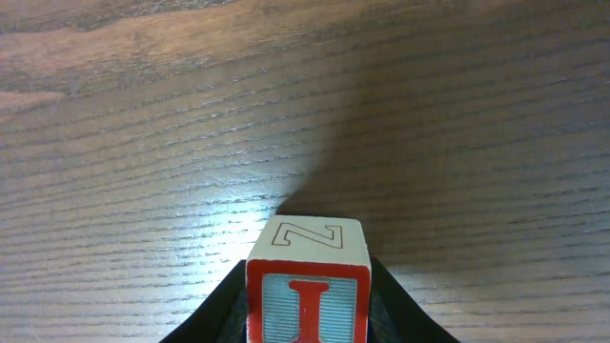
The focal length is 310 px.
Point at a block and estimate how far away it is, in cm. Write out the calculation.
Position in the image: (308, 263)
Endpoints: (246, 279), (370, 279)
Span in the image = 370 - 246 = 124 px
Actual span ≈ 3.0 cm
Distance = focal length · actual span / span in the image = 310 · 3.0 / 124 = 7.5 cm
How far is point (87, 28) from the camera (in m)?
0.10
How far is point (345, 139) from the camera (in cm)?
9.6
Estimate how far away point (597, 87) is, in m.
0.08
